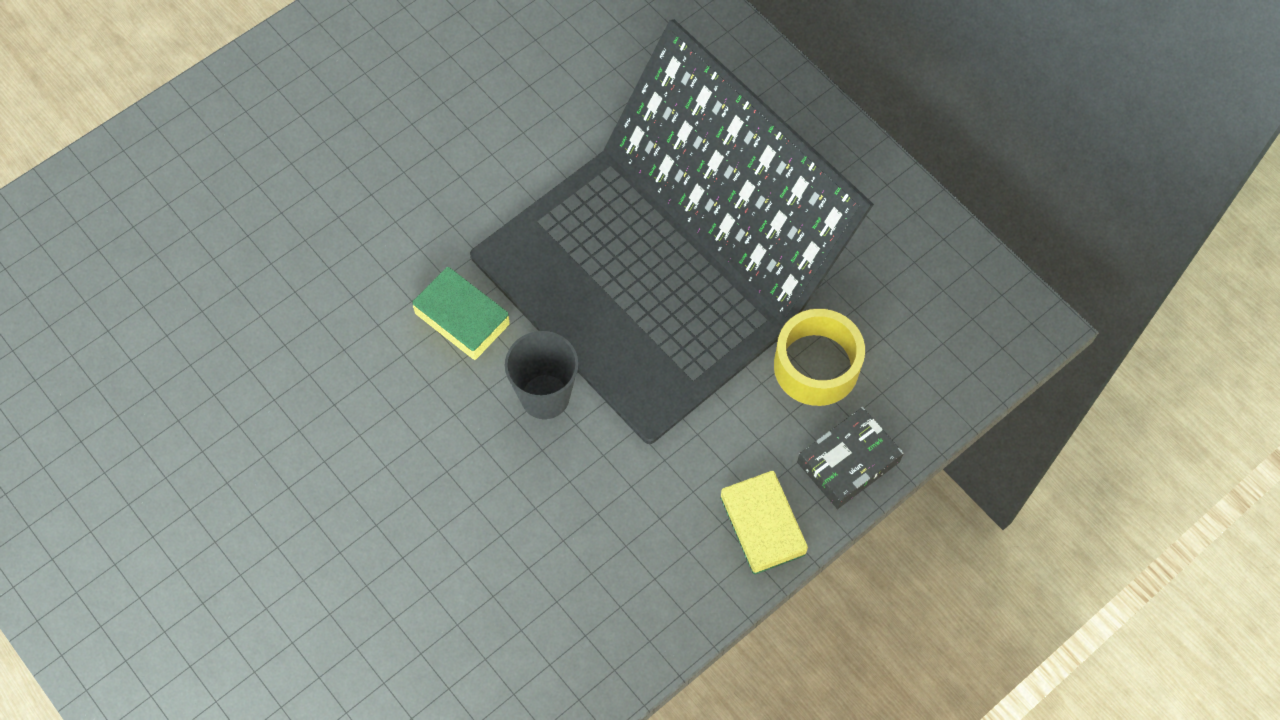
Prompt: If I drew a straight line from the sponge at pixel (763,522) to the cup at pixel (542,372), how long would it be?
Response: 29cm

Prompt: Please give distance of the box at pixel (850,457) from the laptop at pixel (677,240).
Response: 32cm

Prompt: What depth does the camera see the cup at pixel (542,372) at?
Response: 175cm

